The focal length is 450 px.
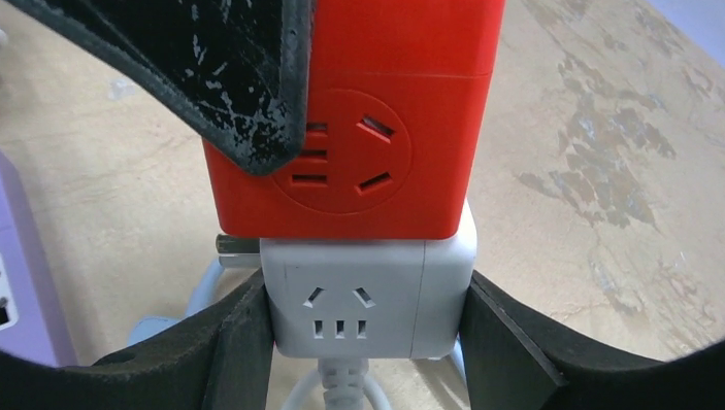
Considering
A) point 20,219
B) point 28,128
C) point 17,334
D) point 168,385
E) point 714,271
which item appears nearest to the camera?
point 168,385

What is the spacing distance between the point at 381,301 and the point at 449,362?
0.147m

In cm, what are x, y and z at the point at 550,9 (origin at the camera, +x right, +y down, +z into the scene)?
(18.3, -19.0, 42.5)

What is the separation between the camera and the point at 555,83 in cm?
37.6

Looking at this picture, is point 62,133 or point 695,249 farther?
point 695,249

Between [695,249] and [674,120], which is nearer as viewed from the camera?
[695,249]

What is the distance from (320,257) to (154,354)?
4.2 centimetres

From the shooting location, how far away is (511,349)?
0.089m

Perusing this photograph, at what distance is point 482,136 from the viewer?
32.6cm

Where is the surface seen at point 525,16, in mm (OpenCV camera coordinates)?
(152, -176, 410)

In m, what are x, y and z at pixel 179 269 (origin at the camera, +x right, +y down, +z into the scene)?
(-0.093, 0.033, 0.230)

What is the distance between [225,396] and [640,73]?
1.542 ft

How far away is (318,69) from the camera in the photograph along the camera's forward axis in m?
0.082

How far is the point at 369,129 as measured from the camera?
0.089 metres

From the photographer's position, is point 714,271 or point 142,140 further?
point 714,271

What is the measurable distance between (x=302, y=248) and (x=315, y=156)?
2.6 centimetres

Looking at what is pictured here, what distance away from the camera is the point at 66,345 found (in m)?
0.194

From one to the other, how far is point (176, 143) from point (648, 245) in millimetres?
328

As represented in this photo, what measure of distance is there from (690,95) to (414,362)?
397mm

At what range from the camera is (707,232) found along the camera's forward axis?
0.343m

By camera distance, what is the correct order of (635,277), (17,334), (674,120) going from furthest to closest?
1. (674,120)
2. (635,277)
3. (17,334)

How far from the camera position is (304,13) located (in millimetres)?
68

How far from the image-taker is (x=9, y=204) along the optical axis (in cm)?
19.6
